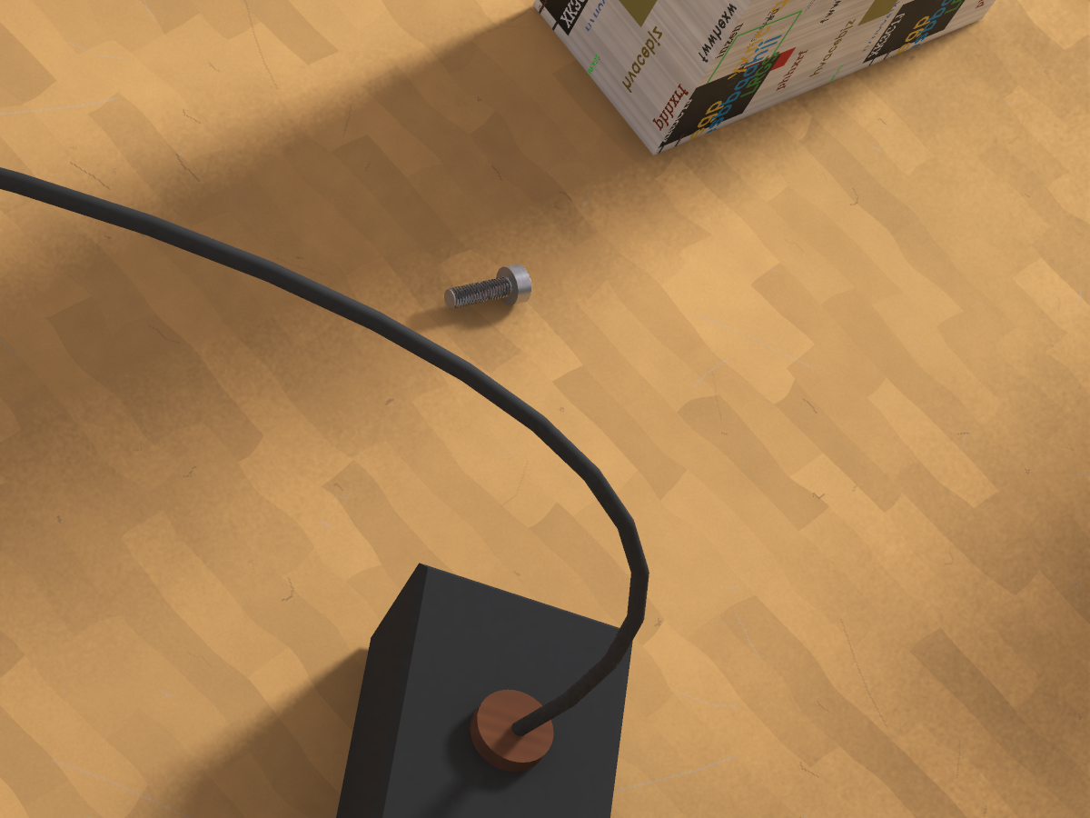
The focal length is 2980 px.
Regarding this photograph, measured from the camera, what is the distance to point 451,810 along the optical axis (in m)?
0.71

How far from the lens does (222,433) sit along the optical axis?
797 millimetres

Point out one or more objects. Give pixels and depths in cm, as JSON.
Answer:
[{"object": "bolt", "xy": [501, 287], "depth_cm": 85.2}]

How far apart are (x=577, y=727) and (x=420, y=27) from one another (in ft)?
0.87

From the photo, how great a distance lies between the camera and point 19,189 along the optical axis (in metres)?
0.55

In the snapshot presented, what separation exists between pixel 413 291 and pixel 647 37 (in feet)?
0.37

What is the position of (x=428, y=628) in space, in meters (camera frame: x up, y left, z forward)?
(-0.054, 0.029, 0.734)

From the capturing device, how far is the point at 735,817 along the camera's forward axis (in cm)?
78.9

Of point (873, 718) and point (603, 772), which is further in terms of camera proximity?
point (873, 718)

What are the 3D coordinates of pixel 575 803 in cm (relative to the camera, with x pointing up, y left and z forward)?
(-9.6, -0.7, 72.2)

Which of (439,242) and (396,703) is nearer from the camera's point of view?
(396,703)

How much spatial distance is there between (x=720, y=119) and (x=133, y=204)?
19.7cm

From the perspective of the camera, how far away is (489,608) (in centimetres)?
74.4

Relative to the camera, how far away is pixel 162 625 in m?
0.76

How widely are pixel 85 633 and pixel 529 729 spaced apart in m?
0.12

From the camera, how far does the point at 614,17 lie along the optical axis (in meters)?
0.91

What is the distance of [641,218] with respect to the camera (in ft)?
2.95

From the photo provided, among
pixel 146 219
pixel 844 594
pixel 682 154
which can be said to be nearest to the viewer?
pixel 146 219
